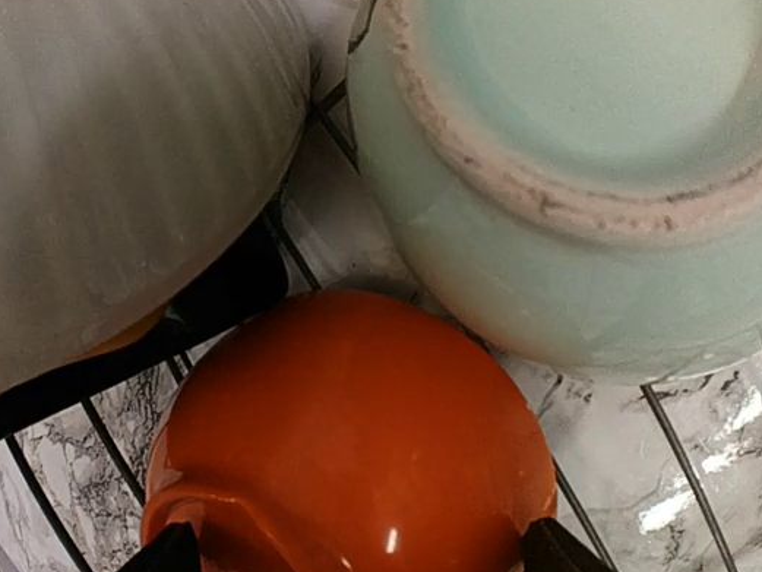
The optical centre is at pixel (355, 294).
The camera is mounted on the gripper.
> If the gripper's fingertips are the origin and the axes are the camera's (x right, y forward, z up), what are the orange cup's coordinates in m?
(-0.002, -0.007, 0.024)
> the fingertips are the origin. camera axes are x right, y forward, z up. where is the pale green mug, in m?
(0.023, -0.046, 0.073)
